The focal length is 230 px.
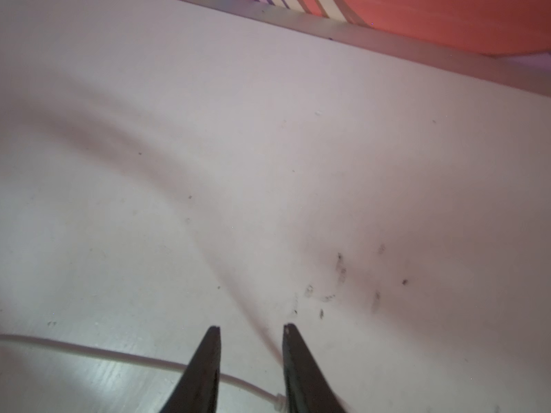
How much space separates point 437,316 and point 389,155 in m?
0.10

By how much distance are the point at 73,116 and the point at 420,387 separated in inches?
13.59

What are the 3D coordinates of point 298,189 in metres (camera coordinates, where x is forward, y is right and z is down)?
(0.173, 0.015, -0.011)

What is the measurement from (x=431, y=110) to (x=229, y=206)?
159 millimetres

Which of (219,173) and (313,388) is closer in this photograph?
(313,388)

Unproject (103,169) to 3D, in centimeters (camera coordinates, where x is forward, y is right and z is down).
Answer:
(19.5, -15.7, -3.2)

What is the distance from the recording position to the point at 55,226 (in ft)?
0.61

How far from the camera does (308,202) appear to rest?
17.0 cm

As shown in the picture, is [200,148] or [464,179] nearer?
[464,179]

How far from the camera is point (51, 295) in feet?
0.57

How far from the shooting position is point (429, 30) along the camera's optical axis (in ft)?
0.66

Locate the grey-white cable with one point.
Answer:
(77, 348)

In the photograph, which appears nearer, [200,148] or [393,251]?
[393,251]

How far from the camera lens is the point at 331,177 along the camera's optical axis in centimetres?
17.3

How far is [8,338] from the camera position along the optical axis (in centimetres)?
16.9

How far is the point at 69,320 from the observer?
16.8 centimetres

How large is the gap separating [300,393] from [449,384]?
117 mm

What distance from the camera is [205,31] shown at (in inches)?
8.54
